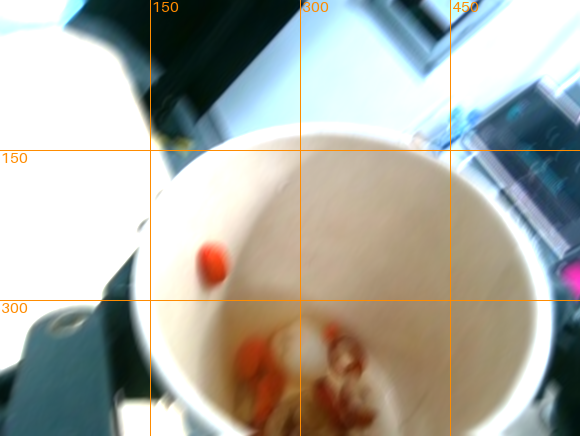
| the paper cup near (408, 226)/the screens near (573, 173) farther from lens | the screens |
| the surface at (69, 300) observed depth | 1.1ft |
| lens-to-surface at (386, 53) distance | 4.7ft |
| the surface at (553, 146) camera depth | 5.0ft |
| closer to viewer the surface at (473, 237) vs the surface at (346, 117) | the surface at (473, 237) |
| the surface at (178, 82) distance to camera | 5.2ft |
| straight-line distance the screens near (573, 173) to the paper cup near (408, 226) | 5.7ft |
